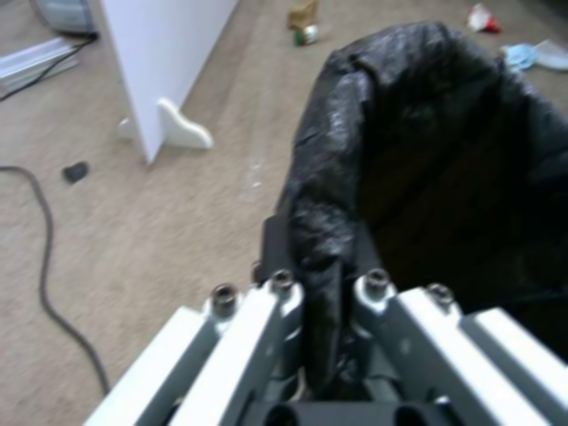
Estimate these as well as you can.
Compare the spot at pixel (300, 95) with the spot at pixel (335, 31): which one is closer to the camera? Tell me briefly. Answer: Looks like the spot at pixel (300, 95).
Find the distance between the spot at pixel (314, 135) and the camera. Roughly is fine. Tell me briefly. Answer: Close to 0.11 meters.
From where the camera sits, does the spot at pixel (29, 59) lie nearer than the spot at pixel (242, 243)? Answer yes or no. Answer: no
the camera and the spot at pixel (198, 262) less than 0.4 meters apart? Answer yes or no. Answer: no
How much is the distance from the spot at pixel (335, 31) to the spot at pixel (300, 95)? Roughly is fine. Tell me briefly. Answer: Just about 0.48 meters.
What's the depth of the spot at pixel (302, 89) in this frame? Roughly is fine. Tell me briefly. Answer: About 1.05 meters from the camera.
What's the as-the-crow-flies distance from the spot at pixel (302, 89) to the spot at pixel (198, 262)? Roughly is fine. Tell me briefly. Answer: Roughly 0.64 meters.
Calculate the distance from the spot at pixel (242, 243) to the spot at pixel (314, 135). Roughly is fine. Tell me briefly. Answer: Around 0.57 meters.
